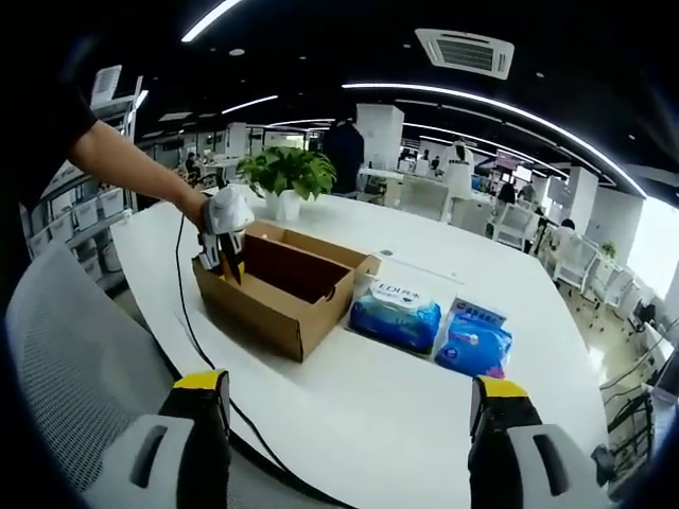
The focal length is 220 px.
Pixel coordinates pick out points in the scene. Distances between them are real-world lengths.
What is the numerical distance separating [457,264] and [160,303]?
82.5 centimetres

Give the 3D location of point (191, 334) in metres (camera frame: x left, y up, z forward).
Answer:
(0.278, -0.108, 0.311)

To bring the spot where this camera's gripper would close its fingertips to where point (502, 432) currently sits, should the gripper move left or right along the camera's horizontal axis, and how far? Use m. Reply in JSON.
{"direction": "right", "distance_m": 0.042}

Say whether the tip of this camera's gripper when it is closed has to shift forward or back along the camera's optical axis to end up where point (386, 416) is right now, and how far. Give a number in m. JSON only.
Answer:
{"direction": "forward", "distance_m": 0.118}

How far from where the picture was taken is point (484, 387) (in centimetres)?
8.3

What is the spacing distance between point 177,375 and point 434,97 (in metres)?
5.575

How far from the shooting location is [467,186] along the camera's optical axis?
7.759 ft

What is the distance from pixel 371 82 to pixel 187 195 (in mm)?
4524

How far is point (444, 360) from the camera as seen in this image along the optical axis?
321 millimetres

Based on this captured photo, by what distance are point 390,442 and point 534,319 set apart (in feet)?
1.643

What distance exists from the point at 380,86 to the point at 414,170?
2.388 metres

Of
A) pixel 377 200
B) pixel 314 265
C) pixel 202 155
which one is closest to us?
pixel 314 265

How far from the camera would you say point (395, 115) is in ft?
14.530

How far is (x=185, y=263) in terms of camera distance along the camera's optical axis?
0.502 m

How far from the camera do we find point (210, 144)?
4826 mm

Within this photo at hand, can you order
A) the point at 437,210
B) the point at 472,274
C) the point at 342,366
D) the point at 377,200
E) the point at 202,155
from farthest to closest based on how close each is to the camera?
the point at 202,155 → the point at 377,200 → the point at 437,210 → the point at 472,274 → the point at 342,366

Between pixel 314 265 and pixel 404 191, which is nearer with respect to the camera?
pixel 314 265

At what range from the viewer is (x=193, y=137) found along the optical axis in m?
4.365

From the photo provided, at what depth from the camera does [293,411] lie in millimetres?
238

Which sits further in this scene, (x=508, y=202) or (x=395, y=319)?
(x=508, y=202)

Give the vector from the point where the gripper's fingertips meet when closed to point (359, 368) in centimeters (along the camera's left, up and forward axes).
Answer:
(-0.2, -8.7, 18.5)

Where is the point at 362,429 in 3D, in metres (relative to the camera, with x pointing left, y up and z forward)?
(-0.015, -0.193, 0.227)

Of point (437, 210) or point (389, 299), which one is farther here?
point (437, 210)

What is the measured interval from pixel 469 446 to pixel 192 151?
7375 mm

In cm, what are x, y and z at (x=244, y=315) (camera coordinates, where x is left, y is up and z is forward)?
(17.0, -6.8, 32.9)

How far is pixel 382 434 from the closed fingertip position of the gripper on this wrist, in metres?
0.174

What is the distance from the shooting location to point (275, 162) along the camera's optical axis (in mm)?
693
